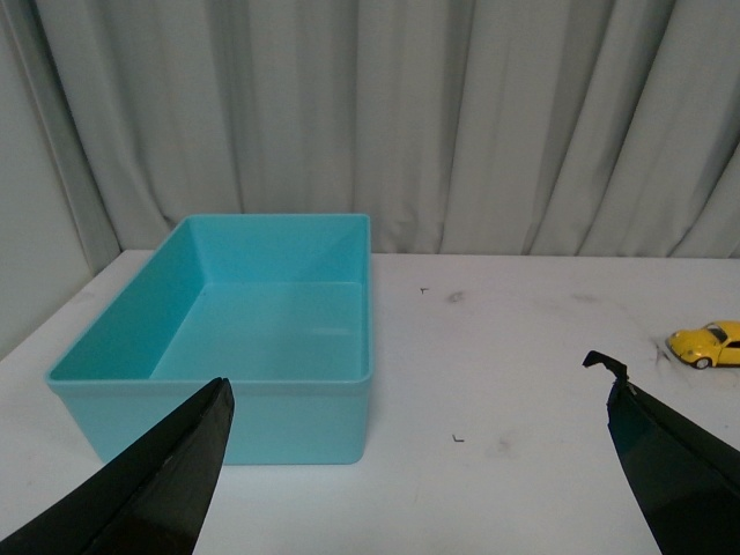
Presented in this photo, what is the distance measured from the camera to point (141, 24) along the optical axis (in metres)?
0.528

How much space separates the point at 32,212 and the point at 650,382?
0.710m

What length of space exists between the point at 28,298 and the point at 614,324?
2.297ft

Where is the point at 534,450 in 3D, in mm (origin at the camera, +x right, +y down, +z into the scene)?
(144, 145, 399)

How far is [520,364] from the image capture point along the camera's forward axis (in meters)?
0.495

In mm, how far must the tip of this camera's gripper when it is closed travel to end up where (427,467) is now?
312

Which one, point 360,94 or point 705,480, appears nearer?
point 705,480

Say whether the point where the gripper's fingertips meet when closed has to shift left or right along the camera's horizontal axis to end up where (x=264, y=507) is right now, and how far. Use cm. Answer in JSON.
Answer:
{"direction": "left", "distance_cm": 8.9}

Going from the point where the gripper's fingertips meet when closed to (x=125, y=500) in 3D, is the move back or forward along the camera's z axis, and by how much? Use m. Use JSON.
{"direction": "back", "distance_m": 0.037}

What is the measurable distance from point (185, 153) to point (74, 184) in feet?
0.500

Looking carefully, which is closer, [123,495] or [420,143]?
[123,495]

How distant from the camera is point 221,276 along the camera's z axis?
62.2 cm

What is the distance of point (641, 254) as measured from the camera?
2.187 ft

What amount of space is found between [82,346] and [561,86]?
0.587m

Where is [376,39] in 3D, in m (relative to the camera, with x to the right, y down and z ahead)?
(0.008, -0.274, 0.514)

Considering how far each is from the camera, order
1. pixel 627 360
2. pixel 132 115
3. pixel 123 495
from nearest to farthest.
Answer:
1. pixel 123 495
2. pixel 627 360
3. pixel 132 115

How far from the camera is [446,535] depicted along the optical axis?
1.091ft

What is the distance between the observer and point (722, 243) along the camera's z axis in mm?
664

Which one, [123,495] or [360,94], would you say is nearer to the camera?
[123,495]

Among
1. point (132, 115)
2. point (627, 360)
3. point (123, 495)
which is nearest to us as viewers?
point (123, 495)

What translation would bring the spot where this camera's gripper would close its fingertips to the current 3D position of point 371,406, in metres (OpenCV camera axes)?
(-0.007, 0.095, 0.339)

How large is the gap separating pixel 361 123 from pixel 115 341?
371 millimetres

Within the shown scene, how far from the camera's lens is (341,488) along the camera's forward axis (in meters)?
0.364

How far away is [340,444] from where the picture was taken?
1.223 feet

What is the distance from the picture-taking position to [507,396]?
0.455 metres

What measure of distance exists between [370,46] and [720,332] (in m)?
0.491

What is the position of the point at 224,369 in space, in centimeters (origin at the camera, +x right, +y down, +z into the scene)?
(-15.0, 8.8, 47.7)
